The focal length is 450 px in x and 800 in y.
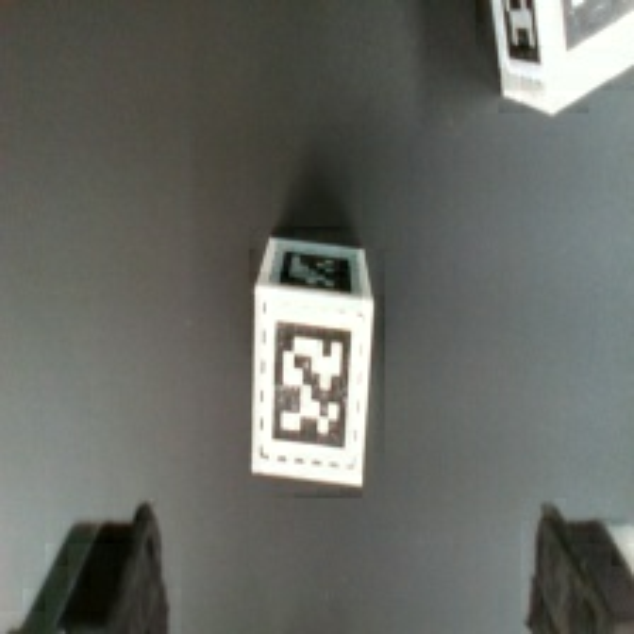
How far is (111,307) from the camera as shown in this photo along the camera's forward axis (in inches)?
5.91

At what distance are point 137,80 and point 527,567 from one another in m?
0.16

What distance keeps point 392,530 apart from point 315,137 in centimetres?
8.4

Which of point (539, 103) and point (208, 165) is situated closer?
point (539, 103)

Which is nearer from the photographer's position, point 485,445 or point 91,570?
point 91,570

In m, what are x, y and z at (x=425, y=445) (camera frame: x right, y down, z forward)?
(0.037, 0.027, 0.157)

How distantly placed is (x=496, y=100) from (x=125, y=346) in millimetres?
128

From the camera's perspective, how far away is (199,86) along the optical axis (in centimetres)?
13.7

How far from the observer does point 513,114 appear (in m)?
0.14

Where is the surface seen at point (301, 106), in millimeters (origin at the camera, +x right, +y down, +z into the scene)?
(-6, -36, 138)

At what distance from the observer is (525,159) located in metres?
0.14

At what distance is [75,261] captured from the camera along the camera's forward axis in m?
0.15

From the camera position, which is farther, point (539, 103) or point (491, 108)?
point (491, 108)

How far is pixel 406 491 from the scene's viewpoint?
0.16 meters

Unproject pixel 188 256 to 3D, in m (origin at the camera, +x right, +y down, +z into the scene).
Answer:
(-0.044, -0.010, 0.147)

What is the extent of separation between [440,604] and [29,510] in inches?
6.04

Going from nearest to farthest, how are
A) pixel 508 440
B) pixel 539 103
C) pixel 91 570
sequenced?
pixel 91 570, pixel 539 103, pixel 508 440

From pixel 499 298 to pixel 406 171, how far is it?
4.0 cm

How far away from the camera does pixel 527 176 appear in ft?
0.46

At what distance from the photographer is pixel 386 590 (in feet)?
0.55

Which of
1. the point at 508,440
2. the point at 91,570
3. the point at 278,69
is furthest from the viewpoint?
the point at 508,440

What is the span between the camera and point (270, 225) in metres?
0.14

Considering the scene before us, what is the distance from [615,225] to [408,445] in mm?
77
